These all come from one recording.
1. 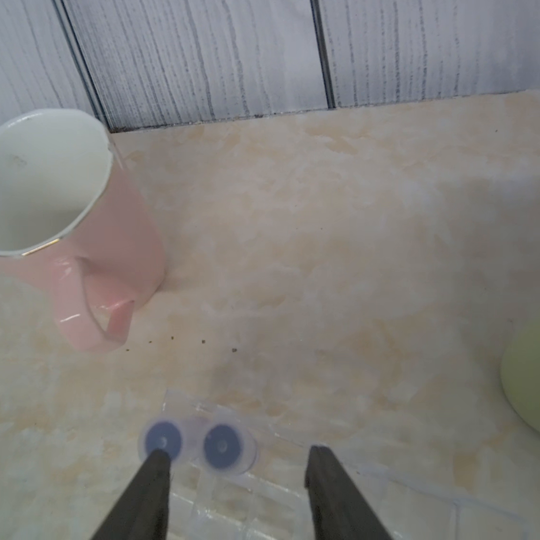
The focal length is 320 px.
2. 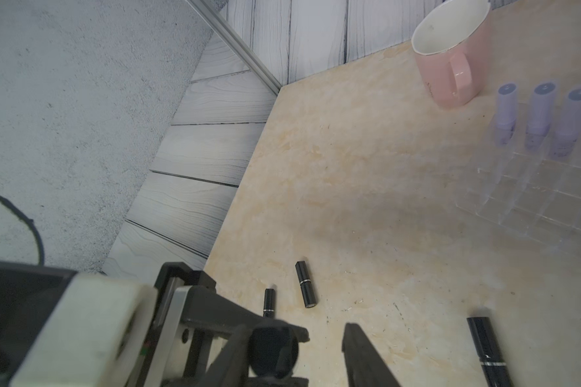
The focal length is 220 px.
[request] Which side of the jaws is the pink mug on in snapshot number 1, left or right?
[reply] left
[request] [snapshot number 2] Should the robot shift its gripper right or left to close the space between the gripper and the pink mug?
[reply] right
